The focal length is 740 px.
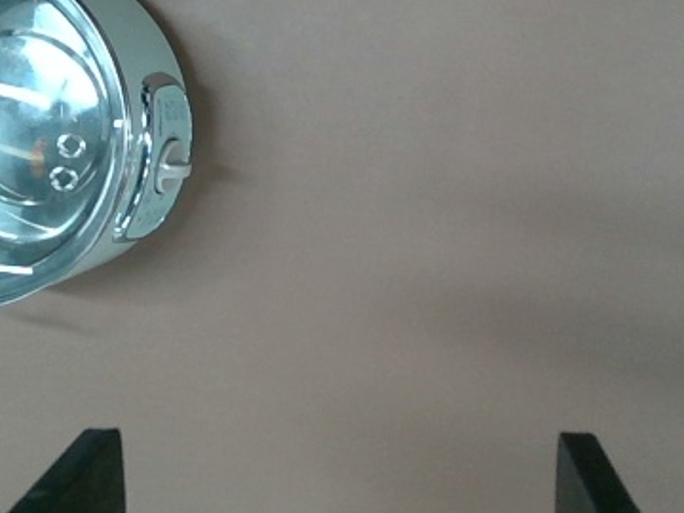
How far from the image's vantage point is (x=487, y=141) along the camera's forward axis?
0.581 metres

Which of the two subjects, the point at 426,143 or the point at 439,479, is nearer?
the point at 426,143

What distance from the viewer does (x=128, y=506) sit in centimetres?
68.4

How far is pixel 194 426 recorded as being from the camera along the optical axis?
2.169 ft

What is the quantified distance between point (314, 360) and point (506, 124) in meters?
0.254

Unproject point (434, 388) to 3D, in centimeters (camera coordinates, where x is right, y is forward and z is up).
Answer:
(7.9, 63.1, -11.1)

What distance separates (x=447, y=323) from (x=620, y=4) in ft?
0.955

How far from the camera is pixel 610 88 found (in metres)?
0.562

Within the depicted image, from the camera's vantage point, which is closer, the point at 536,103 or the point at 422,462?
the point at 536,103

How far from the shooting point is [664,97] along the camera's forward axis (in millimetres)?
559

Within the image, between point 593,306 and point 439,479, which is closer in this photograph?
point 593,306

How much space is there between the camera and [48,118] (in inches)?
20.70

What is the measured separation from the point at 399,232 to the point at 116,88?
25.0 cm

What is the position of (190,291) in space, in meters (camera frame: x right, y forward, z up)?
(-0.126, 0.635, -0.029)

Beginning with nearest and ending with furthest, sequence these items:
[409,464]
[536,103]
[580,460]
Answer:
[580,460] < [536,103] < [409,464]

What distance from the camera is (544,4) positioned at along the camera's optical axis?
55.3 centimetres

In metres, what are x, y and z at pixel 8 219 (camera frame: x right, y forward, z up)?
(-0.240, 0.543, 0.028)

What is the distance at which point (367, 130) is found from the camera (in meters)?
0.589

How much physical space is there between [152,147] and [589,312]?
1.207 ft

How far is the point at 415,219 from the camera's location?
60.1 centimetres

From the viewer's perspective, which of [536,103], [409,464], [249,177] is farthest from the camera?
[409,464]

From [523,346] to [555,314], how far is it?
0.038 m

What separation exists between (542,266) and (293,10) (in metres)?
0.289
